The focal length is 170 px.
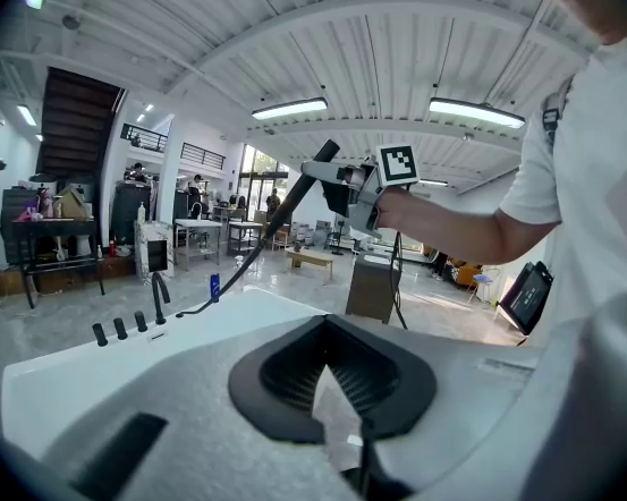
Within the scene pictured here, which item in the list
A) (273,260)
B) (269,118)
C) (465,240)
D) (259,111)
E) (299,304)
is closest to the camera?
(465,240)

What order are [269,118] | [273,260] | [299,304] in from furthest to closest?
[273,260]
[269,118]
[299,304]

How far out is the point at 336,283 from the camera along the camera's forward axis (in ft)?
10.283

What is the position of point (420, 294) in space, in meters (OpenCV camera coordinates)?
(2.054, 0.882, 2.978)

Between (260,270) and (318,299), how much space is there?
1.416 meters

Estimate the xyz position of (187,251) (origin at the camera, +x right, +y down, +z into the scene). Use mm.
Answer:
(-2109, 43, 2531)

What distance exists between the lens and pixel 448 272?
3.975 meters

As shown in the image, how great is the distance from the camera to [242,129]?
3.157 metres

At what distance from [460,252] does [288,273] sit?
10.524 feet

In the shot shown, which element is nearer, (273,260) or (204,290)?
(204,290)

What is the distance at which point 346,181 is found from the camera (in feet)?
0.871

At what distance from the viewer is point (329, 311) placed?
7.199 feet

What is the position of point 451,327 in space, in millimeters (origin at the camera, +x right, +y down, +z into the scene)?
(1888, 1103, 1891)

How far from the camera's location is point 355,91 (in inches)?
67.48

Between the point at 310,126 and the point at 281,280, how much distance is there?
2899 millimetres

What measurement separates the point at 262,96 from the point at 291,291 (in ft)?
10.221

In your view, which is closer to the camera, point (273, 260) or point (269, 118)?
point (269, 118)

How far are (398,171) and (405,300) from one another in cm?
298.7

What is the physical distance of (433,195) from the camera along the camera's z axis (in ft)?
14.205

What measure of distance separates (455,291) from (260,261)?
14.636ft

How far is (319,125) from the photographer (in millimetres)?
2661

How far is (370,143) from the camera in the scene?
10.528 ft

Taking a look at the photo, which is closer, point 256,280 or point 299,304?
point 299,304
